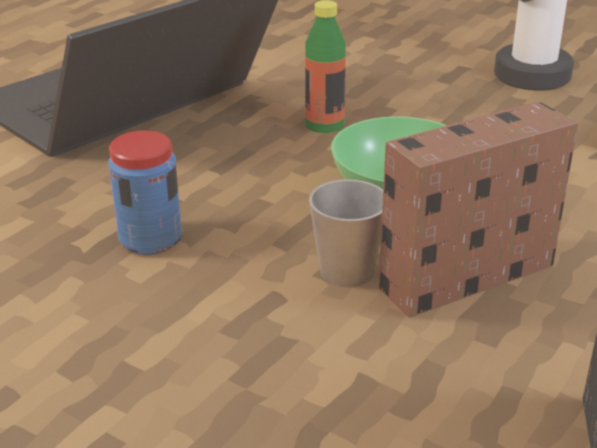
Operator: Is the camera closer to the box at pixel [472, 204] than to the bottle at pixel [324, 72]? Yes or no?
Robot: Yes.
Operator: Estimate the distance that separates the bottle at pixel [324, 72] and the spot at [416, 129]. Report lengths in cm. Round it. Just the number.
Robot: 16
Operator: Tell me the distance from the viewpoint to the laptop at pixel [136, 72]. Report lengths in cm. Round it. Just the number.
Robot: 123
Operator: What is the depth value of the cup at pixel [345, 237] in cm? Round it. Just the number.
Robot: 95
Operator: The spot at [416, 129] and the spot at [404, 311]: which one is nearer to the camera?
Robot: spot at [404, 311]
Operator: i need the depth for the spot at [198, 287]
Report lengths in cm. Round it. Just the number.
Robot: 100
Operator: In terms of distance to the camera, which is greater: the spot at [507, 212] or the spot at [91, 154]?
Robot: spot at [91, 154]
